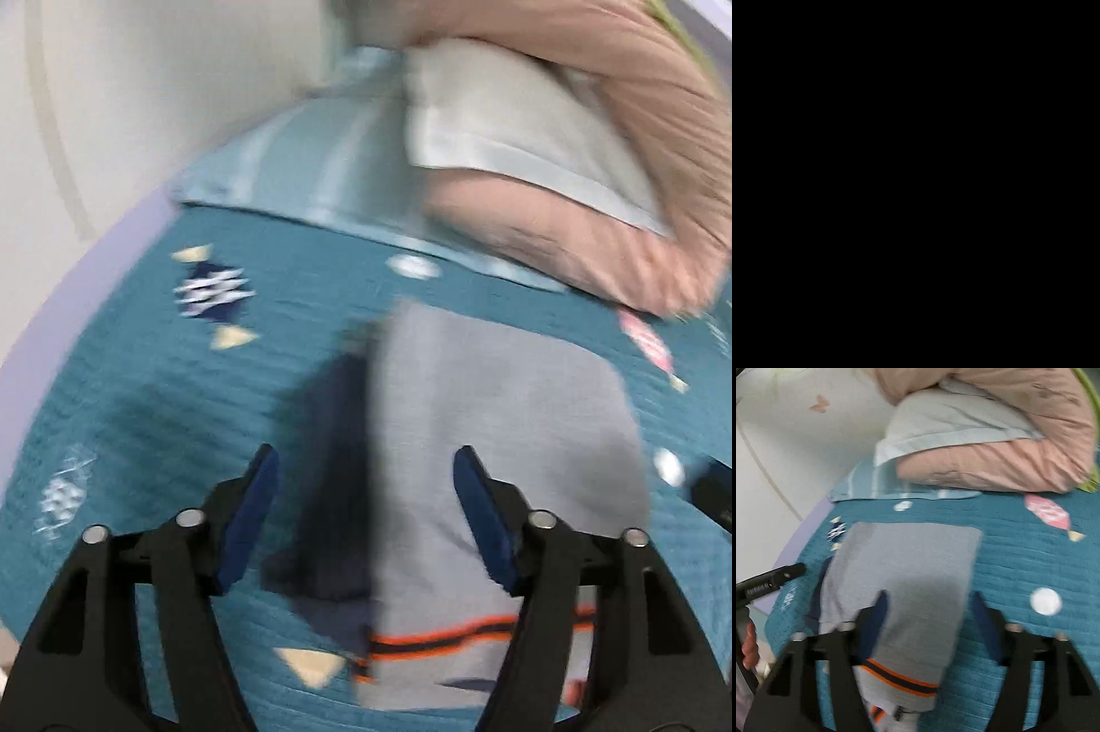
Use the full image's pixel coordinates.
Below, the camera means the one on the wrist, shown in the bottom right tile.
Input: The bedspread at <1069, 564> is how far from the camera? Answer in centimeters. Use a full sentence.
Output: The distance from the camera to the bedspread at <1069, 564> is 17.8 cm.
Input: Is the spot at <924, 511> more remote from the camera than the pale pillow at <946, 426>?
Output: Yes
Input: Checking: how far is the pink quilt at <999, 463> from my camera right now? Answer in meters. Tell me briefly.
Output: The pink quilt at <999, 463> sits 0.259 m from the camera.
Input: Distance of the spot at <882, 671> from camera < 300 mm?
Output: Yes
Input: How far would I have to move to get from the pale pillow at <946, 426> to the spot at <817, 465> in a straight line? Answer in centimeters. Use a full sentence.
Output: In the real scene, the pale pillow at <946, 426> and the spot at <817, 465> are separated by 45.8 cm, point to point.
